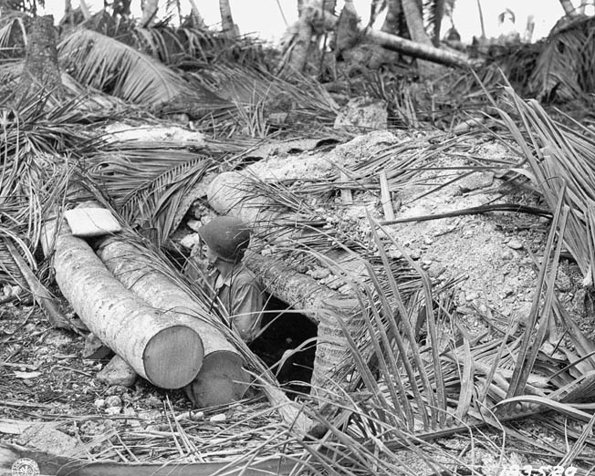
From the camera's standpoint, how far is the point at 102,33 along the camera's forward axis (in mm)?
9961

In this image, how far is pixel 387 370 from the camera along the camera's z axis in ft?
9.50

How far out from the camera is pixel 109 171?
618cm

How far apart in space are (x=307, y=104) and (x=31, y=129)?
9.32 feet

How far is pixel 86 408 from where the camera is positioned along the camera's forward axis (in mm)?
3998

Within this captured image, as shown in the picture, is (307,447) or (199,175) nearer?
(307,447)

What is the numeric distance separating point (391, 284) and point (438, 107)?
6.50 meters

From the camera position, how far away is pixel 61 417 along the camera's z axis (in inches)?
147

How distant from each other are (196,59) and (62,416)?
289 inches

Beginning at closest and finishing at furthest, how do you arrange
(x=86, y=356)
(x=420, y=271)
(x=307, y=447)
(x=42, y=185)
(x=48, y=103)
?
(x=307, y=447) → (x=420, y=271) → (x=86, y=356) → (x=42, y=185) → (x=48, y=103)

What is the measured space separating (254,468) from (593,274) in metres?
1.70

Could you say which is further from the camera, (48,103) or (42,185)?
(48,103)

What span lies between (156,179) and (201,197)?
0.41 metres

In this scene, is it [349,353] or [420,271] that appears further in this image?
[349,353]

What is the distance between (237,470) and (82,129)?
473 centimetres

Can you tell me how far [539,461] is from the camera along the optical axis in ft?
9.25

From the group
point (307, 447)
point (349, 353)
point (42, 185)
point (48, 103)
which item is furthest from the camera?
point (48, 103)

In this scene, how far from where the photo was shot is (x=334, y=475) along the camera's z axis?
99.6 inches

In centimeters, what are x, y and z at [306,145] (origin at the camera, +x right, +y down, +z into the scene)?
(7, -72, 617)

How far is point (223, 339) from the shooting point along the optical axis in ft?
13.5

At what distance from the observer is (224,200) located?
5527 mm

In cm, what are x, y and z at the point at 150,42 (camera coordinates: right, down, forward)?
(-187, -249, 1009)

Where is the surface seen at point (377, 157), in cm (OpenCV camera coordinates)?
(53, -53, 523)
